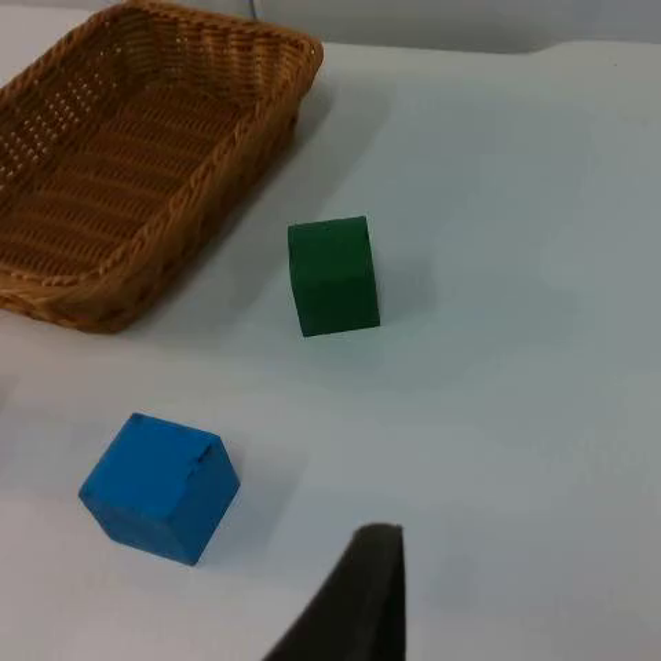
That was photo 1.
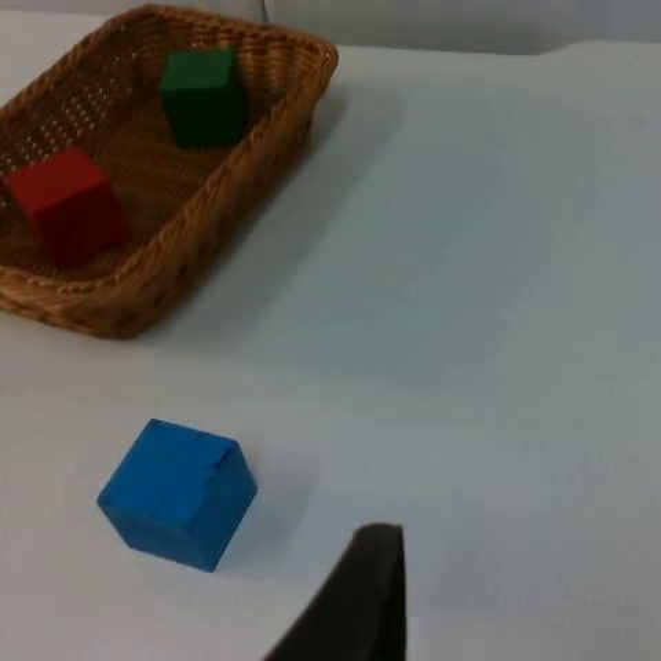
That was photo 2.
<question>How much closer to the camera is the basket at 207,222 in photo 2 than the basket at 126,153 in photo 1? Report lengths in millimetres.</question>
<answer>112 mm</answer>
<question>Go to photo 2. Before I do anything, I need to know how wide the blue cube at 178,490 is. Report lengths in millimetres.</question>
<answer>67 mm</answer>
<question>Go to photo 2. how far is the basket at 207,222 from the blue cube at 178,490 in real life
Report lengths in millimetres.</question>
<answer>185 mm</answer>
